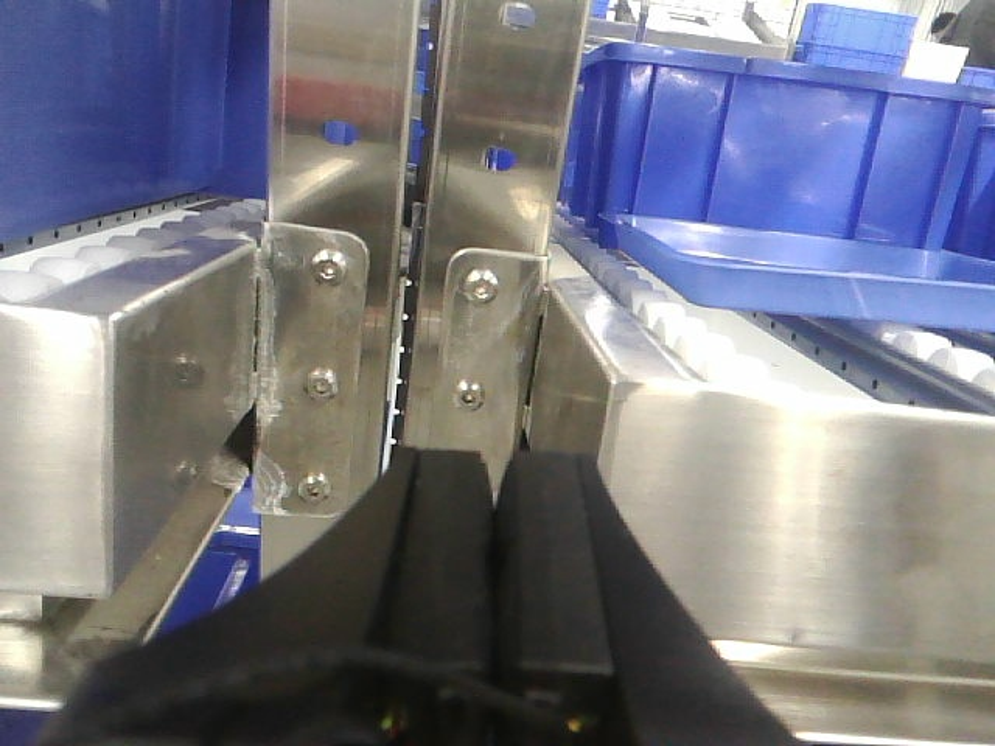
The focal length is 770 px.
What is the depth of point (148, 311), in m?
0.19
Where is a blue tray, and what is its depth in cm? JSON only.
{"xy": [904, 291], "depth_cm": 45.5}
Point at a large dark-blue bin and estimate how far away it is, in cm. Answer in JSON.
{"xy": [844, 154], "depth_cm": 69.3}
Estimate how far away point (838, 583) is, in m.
0.19
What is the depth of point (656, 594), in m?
0.08
